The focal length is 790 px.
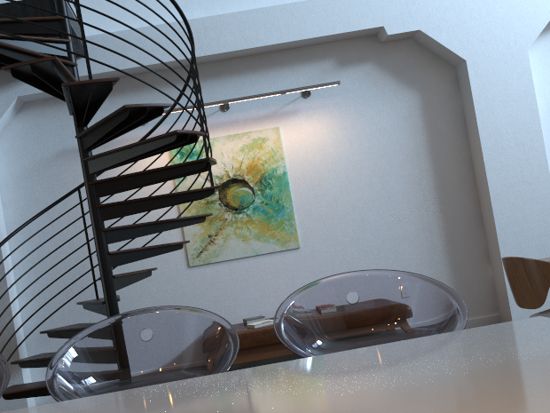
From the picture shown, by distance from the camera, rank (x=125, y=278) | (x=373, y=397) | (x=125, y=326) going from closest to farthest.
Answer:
1. (x=373, y=397)
2. (x=125, y=326)
3. (x=125, y=278)

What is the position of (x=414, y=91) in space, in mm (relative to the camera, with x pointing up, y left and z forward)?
(1130, -1368, 7889)

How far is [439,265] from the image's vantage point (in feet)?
25.6

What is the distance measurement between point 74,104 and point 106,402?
4339mm

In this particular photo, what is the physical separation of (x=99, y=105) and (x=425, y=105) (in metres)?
3.55

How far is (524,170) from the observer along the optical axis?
762 cm

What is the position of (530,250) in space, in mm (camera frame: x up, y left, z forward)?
(-415, -2414, 7579)

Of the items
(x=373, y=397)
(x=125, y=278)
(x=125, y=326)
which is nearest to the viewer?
(x=373, y=397)

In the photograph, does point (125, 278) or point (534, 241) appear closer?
point (125, 278)

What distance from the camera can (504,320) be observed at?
773 cm

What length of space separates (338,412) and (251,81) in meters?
6.70

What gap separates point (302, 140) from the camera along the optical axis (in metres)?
7.76

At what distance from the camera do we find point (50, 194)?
24.6 feet

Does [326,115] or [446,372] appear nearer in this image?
[446,372]

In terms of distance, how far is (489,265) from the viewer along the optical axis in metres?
7.84

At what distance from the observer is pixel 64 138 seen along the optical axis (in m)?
7.56

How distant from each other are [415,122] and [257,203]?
1.75 meters

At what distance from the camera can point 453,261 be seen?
7.81m

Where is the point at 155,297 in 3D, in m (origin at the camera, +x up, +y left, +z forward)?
(-0.88, 1.16, 7.54)

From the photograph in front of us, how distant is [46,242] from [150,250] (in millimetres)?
1021

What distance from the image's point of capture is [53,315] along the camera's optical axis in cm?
744

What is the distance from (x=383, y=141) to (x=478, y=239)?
1.34m

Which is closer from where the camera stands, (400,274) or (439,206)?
(400,274)
